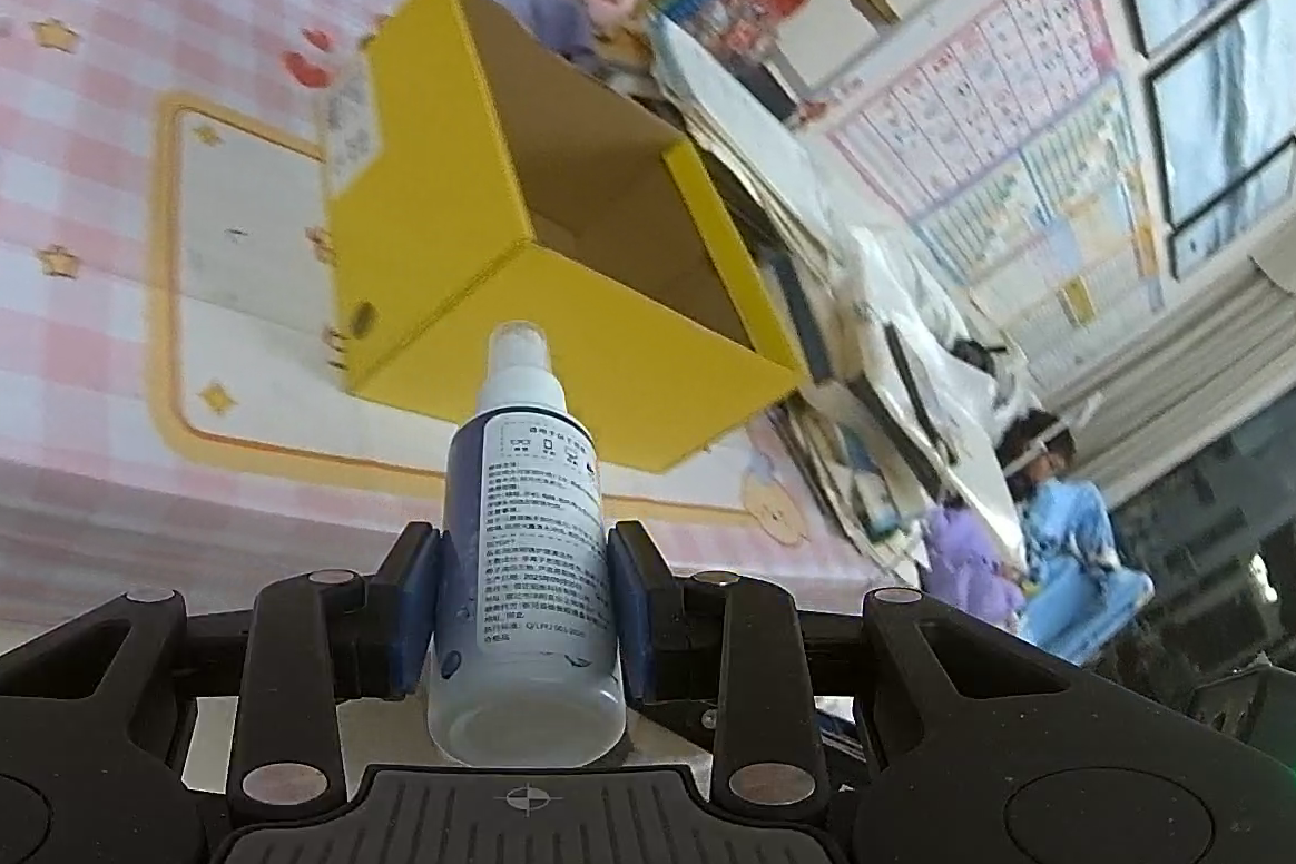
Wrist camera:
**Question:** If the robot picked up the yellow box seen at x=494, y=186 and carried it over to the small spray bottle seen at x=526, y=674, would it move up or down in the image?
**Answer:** Down

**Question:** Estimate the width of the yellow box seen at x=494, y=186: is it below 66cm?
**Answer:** Yes

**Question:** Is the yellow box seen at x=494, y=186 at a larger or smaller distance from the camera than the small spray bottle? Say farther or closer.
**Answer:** Farther

